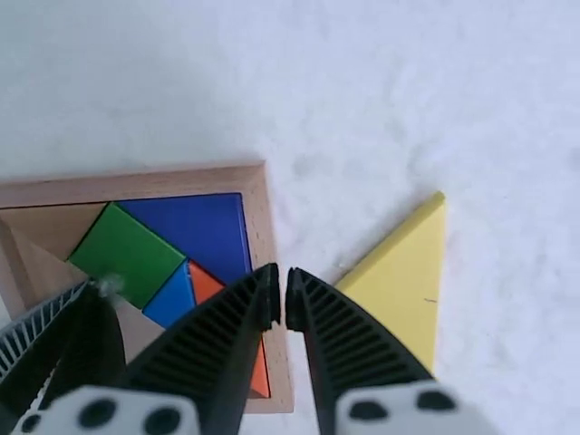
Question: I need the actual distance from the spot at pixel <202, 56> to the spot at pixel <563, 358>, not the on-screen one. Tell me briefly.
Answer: Estimated: 19.3 cm.

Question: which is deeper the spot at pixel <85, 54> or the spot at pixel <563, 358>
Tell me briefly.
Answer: The spot at pixel <563, 358> lies farther out.

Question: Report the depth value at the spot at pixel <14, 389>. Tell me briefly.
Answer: The camera is 13.6 cm from the spot at pixel <14, 389>.

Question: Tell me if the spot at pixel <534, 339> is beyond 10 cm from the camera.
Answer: yes

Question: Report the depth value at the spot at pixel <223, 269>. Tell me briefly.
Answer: The camera is 16.5 cm from the spot at pixel <223, 269>.

